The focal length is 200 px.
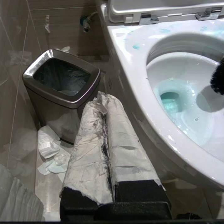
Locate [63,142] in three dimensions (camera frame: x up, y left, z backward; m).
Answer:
(-0.126, 0.207, -0.841)

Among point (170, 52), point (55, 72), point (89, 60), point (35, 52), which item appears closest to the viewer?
point (170, 52)

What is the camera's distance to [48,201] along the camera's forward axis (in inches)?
28.19

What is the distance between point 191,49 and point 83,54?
64.2 centimetres

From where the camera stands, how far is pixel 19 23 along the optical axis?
0.704 m

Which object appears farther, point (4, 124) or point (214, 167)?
point (4, 124)

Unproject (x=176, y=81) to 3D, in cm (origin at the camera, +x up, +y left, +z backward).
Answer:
(10.3, -20.8, -71.2)

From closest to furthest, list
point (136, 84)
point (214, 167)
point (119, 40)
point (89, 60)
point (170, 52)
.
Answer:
point (214, 167)
point (136, 84)
point (119, 40)
point (170, 52)
point (89, 60)

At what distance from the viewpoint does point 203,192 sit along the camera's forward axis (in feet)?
2.640

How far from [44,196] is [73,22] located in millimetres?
786

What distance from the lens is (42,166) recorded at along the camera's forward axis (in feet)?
2.539

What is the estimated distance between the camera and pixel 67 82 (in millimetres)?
768

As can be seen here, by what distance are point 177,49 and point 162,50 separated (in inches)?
2.19

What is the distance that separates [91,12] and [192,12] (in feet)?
1.659

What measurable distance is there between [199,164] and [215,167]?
0.093ft

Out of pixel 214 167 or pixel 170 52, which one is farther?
pixel 170 52

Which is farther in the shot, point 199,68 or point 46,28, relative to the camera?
point 46,28

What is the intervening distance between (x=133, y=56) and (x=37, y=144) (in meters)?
0.542

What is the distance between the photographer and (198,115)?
25.87 inches

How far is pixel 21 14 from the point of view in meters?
0.732

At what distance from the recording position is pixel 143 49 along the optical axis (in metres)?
0.553

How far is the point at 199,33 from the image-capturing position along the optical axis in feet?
1.992

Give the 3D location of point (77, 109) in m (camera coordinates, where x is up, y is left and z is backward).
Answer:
(0.007, 0.105, -0.614)
